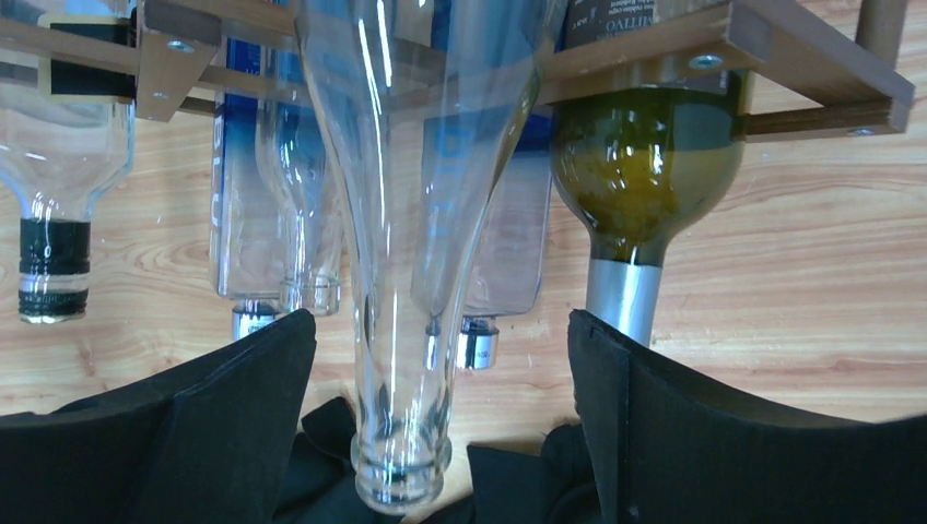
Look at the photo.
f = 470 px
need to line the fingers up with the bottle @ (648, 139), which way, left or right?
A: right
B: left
A

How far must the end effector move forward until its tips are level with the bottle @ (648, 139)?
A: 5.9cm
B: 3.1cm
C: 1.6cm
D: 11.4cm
A

